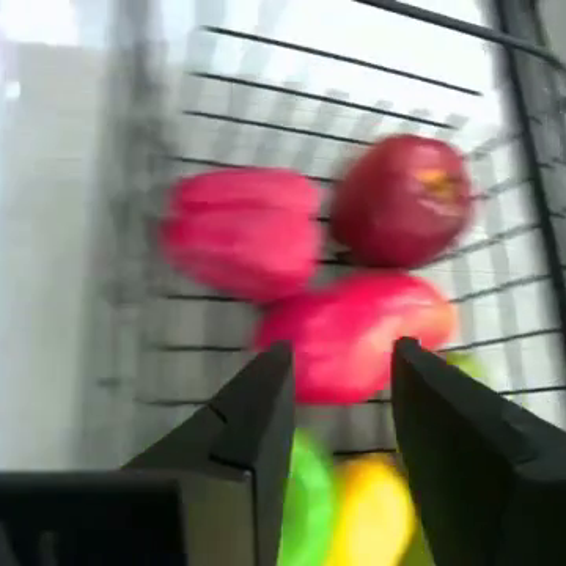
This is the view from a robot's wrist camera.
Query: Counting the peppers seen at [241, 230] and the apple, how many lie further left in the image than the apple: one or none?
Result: one
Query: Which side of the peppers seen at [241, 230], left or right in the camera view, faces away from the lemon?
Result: left
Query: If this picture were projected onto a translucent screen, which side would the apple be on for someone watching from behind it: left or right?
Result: left
